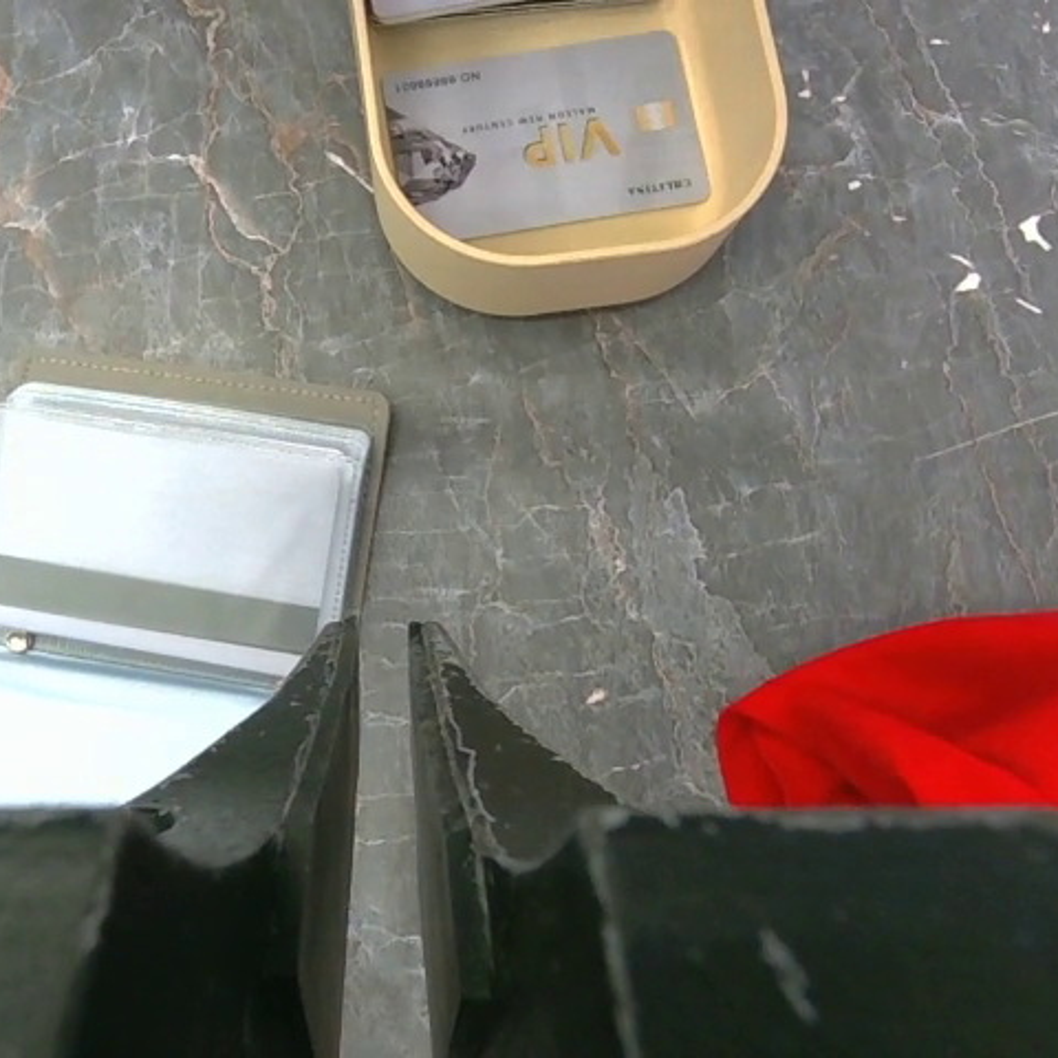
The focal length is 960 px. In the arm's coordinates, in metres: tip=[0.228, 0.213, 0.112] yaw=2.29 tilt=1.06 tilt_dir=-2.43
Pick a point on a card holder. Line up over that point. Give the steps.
Card holder: at (179, 483)
Where the gripper would land: (380, 662)
Error right in the image ≈ -0.052 m
Error up in the image ≈ 0.045 m
Image right, in the arm's axes = (cos(yaw), sin(yaw)) = (cos(2.29), sin(2.29)) = (-0.659, 0.752)
Image up, in the arm's axes = (-sin(yaw), cos(yaw)) = (-0.752, -0.659)
Move = error right × image right + error up × image up = -0.052 × (-0.659, 0.752) + 0.045 × (-0.752, -0.659) = (0.000, -0.069) m
Target = tip + move = (0.228, 0.213) + (0.000, -0.069) = (0.228, 0.144) m
Length of the move = √(0.000² + (-0.069)²) = 0.069 m
Lined up to begin with (within 0.02 m)? 0.069 ≥ 0.02, so no
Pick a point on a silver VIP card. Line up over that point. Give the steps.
Silver VIP card: at (543, 137)
Where the gripper would land: (380, 662)
Error right in the image ≈ 0.046 m
Error up in the image ≈ 0.146 m
Image right, in the arm's axes = (cos(yaw), sin(yaw)) = (cos(2.29), sin(2.29)) = (-0.659, 0.752)
Image up, in the arm's axes = (-sin(yaw), cos(yaw)) = (-0.752, -0.659)
Move = error right × image right + error up × image up = 0.046 × (-0.659, 0.752) + 0.146 × (-0.752, -0.659) = (-0.140, -0.062) m
Target = tip + move = (0.228, 0.213) + (-0.140, -0.062) = (0.088, 0.151) m
Length of the move = √((-0.140)² + (-0.062)²) = 0.153 m
Lined up to begin with (within 0.02 m)? 0.153 ≥ 0.02, so no
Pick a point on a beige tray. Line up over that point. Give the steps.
Beige tray: at (594, 263)
Where the gripper would land: (380, 662)
Error right in the image ≈ 0.051 m
Error up in the image ≈ 0.092 m
Image right, in the arm's axes = (cos(yaw), sin(yaw)) = (cos(2.29), sin(2.29)) = (-0.659, 0.752)
Image up, in the arm's axes = (-sin(yaw), cos(yaw)) = (-0.752, -0.659)
Move = error right × image right + error up × image up = 0.051 × (-0.659, 0.752) + 0.092 × (-0.752, -0.659) = (-0.103, -0.022) m
Target = tip + move = (0.228, 0.213) + (-0.103, -0.022) = (0.125, 0.191) m
Length of the move = √((-0.103)² + (-0.022)²) = 0.105 m
Lined up to begin with (within 0.02 m)? 0.105 ≥ 0.02, so no
